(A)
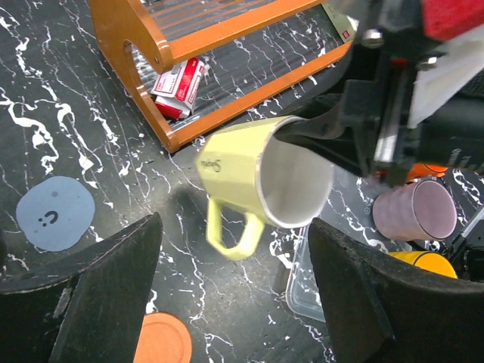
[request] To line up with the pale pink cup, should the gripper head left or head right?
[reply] Right.
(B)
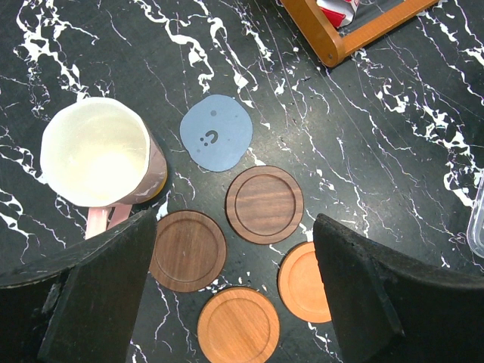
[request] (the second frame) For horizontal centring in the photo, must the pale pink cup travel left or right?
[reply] Right.
